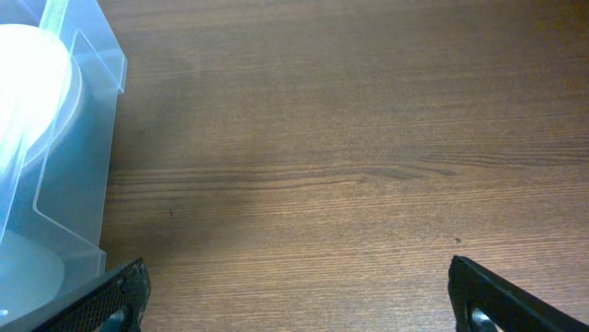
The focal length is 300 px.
Camera-to-point column 37, row 231 range? Tell me briefly. -> Roughly 222 millimeters.
Camera-to-point column 78, row 294 range? Tell me briefly. -> Roughly 69 millimeters.
Camera-to-point column 128, row 294 range? Tell me briefly. -> Roughly 84 millimeters.
Camera-to-point column 208, row 106 range? Tell me briefly. -> Roughly 373 millimeters.
